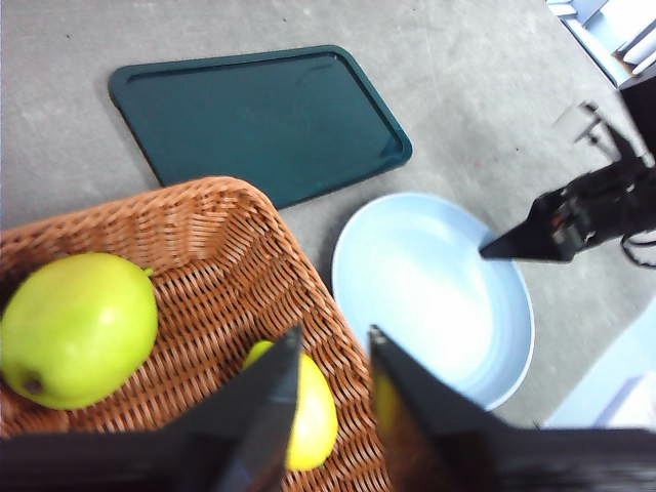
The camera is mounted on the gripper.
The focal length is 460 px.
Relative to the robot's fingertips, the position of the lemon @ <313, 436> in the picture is lower.
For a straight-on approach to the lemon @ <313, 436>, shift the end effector 1.4 cm to the left and 12.2 cm down.
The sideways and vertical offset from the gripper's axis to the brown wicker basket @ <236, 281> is 7.5 cm to the left and 7.4 cm down.
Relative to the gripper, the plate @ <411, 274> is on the right.
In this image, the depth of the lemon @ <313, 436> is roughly 26.4 cm.
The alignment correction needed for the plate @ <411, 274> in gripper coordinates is 7.0 cm to the right and 10.5 cm down.
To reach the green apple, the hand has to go left.
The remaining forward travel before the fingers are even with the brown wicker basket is 20.9 cm.
